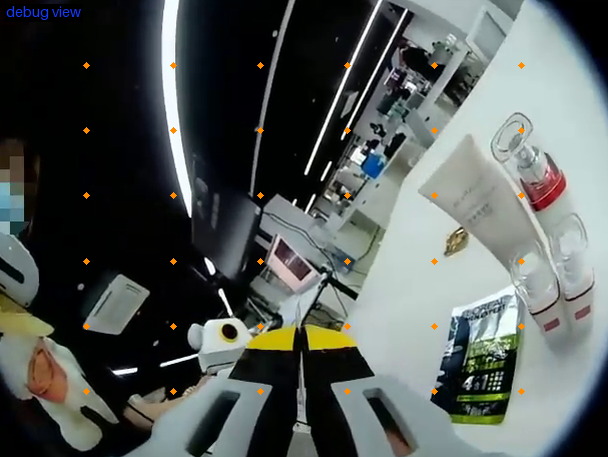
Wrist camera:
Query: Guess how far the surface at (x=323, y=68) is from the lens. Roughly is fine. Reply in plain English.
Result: Looks like 3.3 meters.
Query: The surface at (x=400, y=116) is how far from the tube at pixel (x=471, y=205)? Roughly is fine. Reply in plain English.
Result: Roughly 5.3 meters.
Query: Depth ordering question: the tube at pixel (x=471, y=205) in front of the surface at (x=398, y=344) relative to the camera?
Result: Yes.
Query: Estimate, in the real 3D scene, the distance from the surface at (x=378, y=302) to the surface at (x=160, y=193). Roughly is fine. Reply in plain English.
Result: ~2.8 meters
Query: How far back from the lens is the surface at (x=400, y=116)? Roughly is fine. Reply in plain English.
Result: Close to 4.2 meters.
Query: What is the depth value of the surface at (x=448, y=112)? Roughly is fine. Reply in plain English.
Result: 1.6 meters, roughly.
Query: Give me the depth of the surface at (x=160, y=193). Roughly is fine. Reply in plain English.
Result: Looks like 2.3 meters.
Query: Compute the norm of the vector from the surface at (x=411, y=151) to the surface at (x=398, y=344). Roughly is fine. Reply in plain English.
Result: That's roughly 2.7 meters.
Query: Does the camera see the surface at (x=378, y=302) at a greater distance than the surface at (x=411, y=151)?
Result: No.
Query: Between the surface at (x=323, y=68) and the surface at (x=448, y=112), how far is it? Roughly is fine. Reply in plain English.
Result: That's roughly 2.8 meters.
